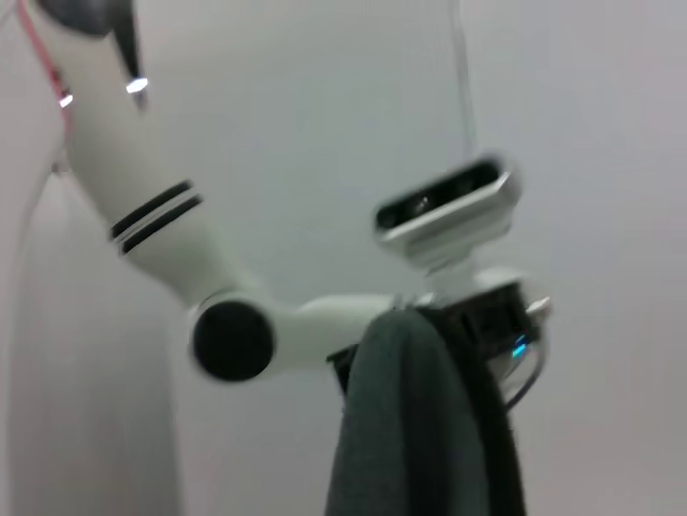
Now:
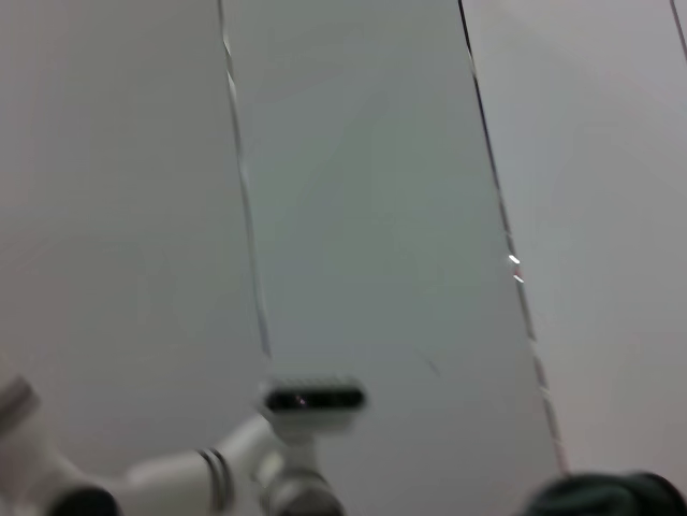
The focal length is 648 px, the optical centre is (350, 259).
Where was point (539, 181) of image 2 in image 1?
out of view
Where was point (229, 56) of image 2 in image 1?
out of view
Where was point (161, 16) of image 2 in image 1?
out of view
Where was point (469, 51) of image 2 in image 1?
out of view
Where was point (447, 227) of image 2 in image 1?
out of view
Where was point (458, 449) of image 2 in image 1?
out of view
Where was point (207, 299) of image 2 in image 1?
[405, 127]
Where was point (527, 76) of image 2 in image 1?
out of view
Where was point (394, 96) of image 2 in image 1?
out of view
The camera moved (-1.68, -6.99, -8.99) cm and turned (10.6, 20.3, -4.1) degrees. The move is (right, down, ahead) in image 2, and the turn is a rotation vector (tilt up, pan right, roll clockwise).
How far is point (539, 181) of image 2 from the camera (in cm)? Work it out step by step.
Same point in image 1: out of view, so can't triangulate
Estimated depth ≈ 91.3 cm
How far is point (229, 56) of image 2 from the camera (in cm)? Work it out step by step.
Same point in image 1: out of view, so can't triangulate
Estimated depth ≈ 94.0 cm
